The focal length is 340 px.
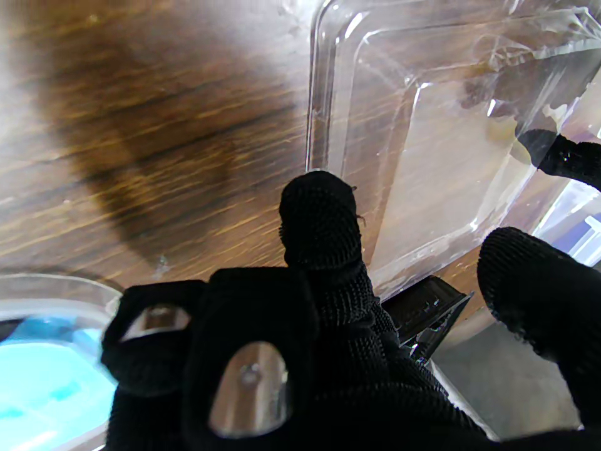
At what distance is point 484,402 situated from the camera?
519mm

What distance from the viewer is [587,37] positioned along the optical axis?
0.533 feet

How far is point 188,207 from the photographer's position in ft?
0.359

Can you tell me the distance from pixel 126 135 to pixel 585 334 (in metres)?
0.105

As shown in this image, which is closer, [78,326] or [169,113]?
[169,113]

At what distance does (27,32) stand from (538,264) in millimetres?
109

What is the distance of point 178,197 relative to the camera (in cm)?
10.5

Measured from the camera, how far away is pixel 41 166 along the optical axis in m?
0.080

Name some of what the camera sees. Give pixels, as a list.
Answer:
- clear lid (441, 137)

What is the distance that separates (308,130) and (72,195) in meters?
0.070

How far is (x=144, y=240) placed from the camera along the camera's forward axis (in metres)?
0.109

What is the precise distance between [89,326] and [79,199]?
0.046 metres

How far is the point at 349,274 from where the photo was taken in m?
0.076

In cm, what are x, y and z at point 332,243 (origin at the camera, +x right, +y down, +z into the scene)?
(0.7, 0.4, 7.2)

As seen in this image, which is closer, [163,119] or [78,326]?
[163,119]

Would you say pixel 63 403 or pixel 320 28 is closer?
pixel 320 28

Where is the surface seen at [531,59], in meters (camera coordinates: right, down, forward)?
(0.108, -0.078, 0.152)

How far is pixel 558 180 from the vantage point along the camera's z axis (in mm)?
325
